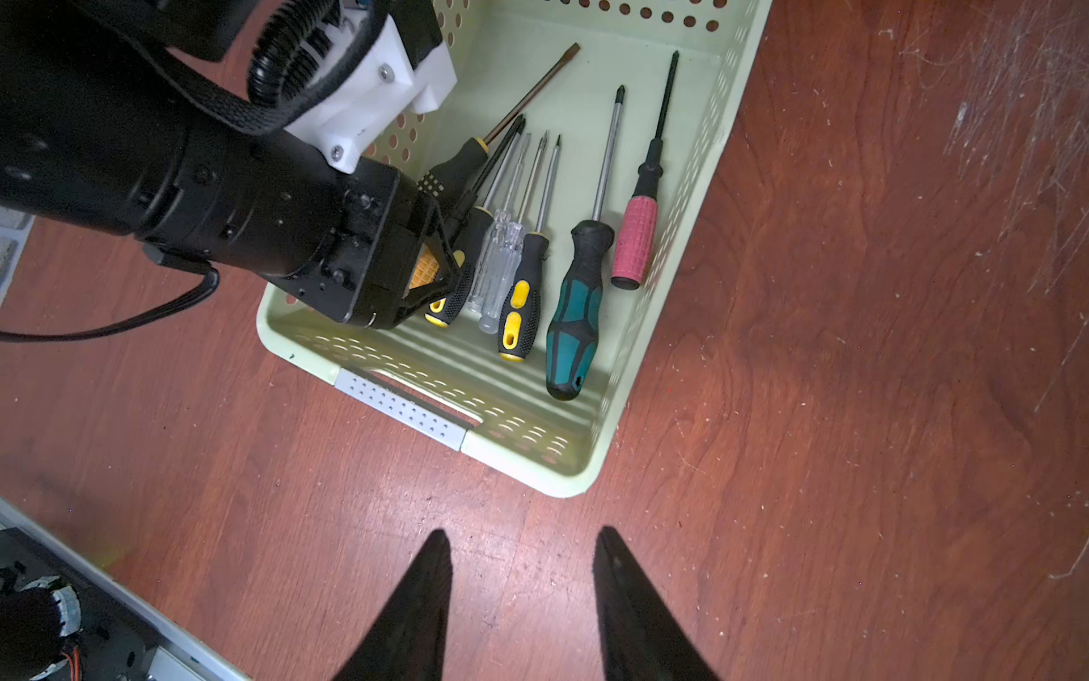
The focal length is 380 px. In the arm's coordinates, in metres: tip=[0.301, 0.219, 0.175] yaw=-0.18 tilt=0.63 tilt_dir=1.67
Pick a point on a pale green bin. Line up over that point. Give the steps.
Pale green bin: at (530, 448)
Spot straight below the gripper: (568, 483)
Offset right in the image ≈ -0.022 m
Offset up in the image ≈ 0.012 m
Image right, in the arm's axes = (cos(yaw), sin(yaw)) = (cos(-0.18), sin(-0.18)) = (0.984, -0.179)
Image up, in the arm's axes = (-sin(yaw), cos(yaw)) = (0.179, 0.984)
Move = offset right · image right + offset up · image up = -0.022 · (0.984, -0.179) + 0.012 · (0.179, 0.984) = (-0.019, 0.016) m
Goal = tip + move = (0.301, 0.219) + (-0.019, 0.016) = (0.282, 0.235) m
Length of the move = √((-0.019)² + 0.016²) = 0.025 m
Lined up before the move (within 0.02 m)? 0.025 ≥ 0.02, so no
